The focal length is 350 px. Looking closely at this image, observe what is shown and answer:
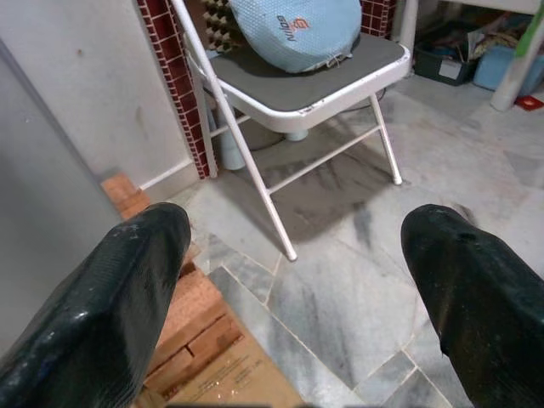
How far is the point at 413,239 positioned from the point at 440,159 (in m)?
1.131

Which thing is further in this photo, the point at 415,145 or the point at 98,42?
the point at 415,145

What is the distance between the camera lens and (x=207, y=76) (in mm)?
722

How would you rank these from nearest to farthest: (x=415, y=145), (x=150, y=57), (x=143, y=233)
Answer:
(x=143, y=233) < (x=150, y=57) < (x=415, y=145)

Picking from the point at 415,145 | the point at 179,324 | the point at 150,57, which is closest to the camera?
the point at 179,324

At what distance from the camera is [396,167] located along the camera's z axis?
1014 mm

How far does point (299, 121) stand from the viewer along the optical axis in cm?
63.7

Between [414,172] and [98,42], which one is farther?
[414,172]

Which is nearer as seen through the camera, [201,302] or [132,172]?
[201,302]

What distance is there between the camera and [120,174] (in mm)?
892

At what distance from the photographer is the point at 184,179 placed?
107.6cm

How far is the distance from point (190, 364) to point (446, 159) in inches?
37.14

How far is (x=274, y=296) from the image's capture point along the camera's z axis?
0.840 meters

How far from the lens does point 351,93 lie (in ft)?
2.199

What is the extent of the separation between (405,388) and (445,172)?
64.9 cm

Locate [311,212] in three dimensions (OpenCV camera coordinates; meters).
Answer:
(0.105, 0.028, 0.994)

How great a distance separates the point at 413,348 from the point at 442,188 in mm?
495

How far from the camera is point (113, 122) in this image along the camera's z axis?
0.859m

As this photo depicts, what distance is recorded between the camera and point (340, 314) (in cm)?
79.7

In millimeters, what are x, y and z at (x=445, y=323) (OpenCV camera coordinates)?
(39, 28, 80)

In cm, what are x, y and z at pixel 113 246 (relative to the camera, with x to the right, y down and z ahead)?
(-3.2, 0.8, 6.9)

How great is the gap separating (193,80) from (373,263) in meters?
0.637

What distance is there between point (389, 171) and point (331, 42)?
20.15 inches
